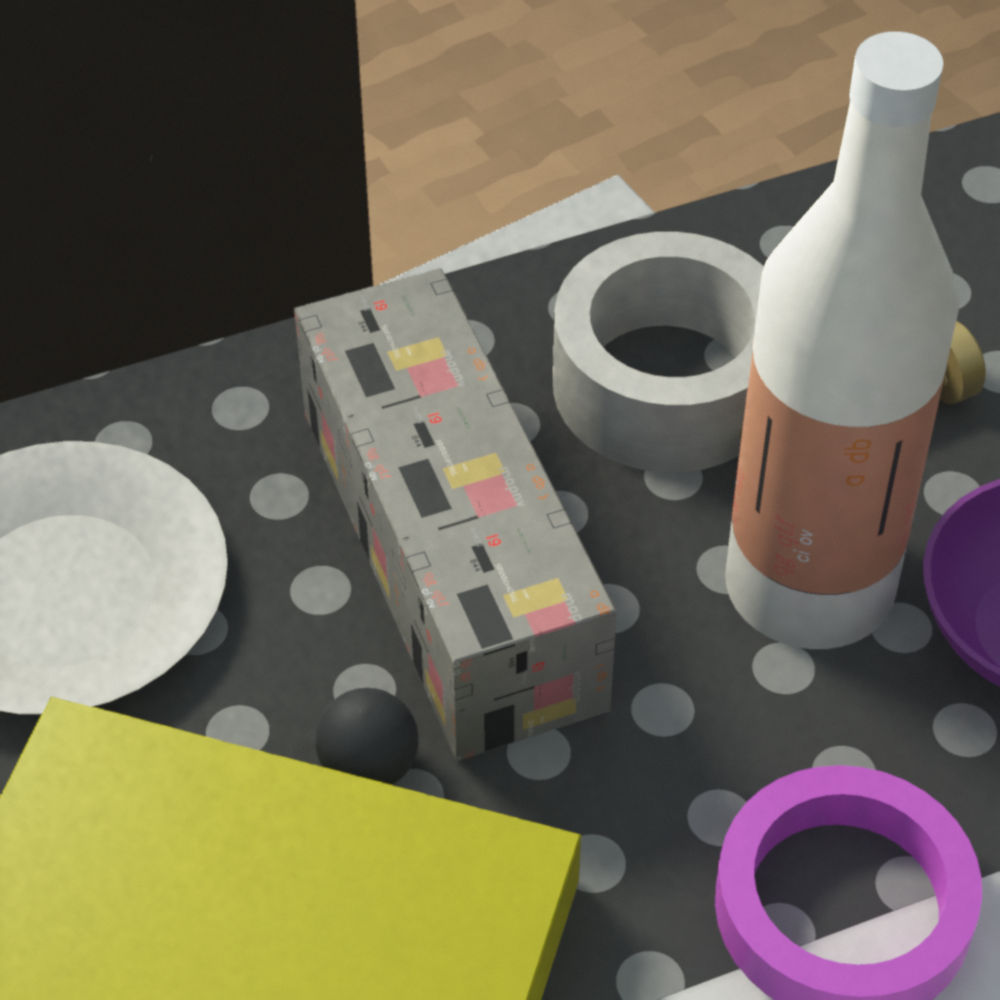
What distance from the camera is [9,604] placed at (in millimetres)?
1039

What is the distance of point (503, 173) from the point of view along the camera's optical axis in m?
2.453

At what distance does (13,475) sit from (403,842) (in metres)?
0.275

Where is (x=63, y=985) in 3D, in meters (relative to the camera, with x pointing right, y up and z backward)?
(-0.164, -0.182, -0.888)

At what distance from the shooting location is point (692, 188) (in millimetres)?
2439

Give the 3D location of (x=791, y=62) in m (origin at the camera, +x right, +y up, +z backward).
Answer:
(0.316, 0.474, -2.559)

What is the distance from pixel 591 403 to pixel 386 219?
1367 mm

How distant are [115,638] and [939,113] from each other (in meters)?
1.678

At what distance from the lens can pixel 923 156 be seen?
2.760 feet

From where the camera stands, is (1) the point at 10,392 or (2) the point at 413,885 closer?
(2) the point at 413,885

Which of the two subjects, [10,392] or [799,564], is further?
[10,392]

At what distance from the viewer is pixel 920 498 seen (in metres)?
1.081

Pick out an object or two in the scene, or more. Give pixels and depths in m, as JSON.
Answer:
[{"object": "ball", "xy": [367, 735], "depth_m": 0.954}]

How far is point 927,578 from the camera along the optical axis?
1004mm

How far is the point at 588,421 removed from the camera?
1086mm

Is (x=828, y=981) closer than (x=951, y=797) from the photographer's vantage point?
Yes

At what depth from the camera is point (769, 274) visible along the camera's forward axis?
903 millimetres

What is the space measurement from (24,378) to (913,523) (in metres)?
0.664
